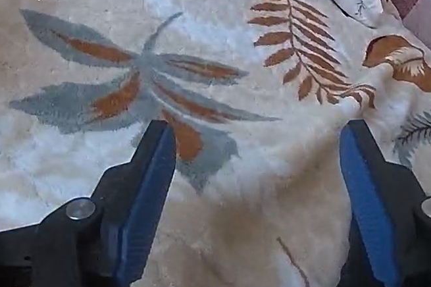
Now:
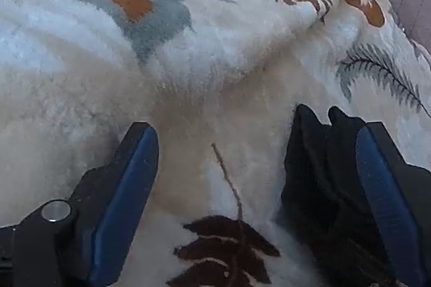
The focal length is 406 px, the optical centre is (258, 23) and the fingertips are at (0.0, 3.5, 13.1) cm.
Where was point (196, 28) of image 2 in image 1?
[242, 154]
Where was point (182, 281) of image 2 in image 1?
out of view
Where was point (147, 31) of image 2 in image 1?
[199, 167]
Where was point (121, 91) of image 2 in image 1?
[186, 215]
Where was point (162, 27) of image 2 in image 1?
[212, 161]
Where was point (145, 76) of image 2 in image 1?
[204, 200]
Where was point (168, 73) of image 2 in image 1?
[222, 194]
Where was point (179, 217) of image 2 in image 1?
out of view
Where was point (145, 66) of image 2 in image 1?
[202, 194]
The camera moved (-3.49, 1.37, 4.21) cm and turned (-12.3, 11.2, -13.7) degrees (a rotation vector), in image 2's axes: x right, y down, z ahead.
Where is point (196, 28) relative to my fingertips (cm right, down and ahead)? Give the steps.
In image 1: (242, 154)
Lens distortion: small
Corrected for the turn = (242, 154) rotated by (12.3, -11.2, 13.7) degrees = (143, 49)
Shift in x = 143 − 196 = -53 px
Pixels from centre = 143 − 258 = -115 px
Depth = (focal length × move right − pixels from centre × move ahead) ÷ shift = (406 × (-3.49) − (-115) × 4.21) ÷ (-53) = (-1416.94 − (-484.15)) ÷ (-53) = -932.79 ÷ (-53) = 17.6 cm
Right of the camera = (x − centre x) × depth ÷ focal length = (196 − 258) × 17.6 ÷ 406 = -2.7 cm
Down from the camera = (y − centre y) × depth ÷ focal length = (28 − 23) × 17.6 ÷ 406 = 0.2 cm
Offset = (right, down, depth) − fingertips = (-2.7, 0.2, 17.6) − (0.0, 3.5, 13.1) = (-2.7, -3.3, 4.5) cm
Between the fingers? no
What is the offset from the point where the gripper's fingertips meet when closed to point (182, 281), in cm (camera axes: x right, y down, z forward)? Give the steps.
In image 1: out of view, so can't triangulate
Estimated depth ≈ 13.6 cm
Right of the camera ≈ -3.0 cm
Down from the camera ≈ 10.3 cm
Offset = (right, down, depth) − fingertips = (-3.0, 10.3, 13.6) − (0.0, 3.5, 13.1) = (-3.0, 6.8, 0.5) cm
Between the fingers? no
